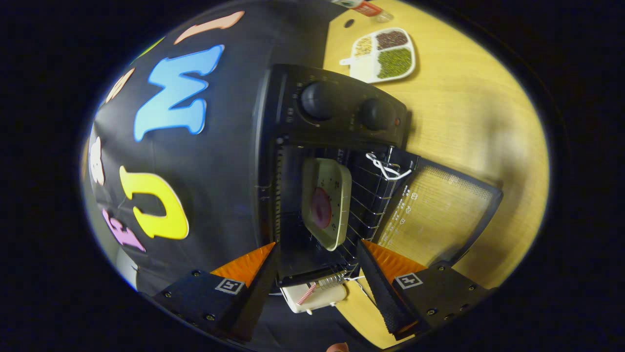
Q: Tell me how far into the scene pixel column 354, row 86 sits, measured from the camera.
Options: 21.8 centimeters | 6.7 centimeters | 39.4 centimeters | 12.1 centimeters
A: 12.1 centimeters
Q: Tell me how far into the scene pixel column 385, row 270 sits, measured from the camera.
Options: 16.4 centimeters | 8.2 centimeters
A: 8.2 centimeters
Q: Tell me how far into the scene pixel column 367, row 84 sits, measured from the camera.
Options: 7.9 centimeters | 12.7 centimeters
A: 12.7 centimeters
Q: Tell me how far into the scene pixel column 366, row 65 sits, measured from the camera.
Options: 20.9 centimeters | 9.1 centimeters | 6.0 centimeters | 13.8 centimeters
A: 20.9 centimeters
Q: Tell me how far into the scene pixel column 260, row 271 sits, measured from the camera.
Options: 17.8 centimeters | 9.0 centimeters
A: 9.0 centimeters
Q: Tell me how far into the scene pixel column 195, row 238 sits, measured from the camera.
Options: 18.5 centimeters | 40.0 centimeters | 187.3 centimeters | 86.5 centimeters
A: 40.0 centimeters
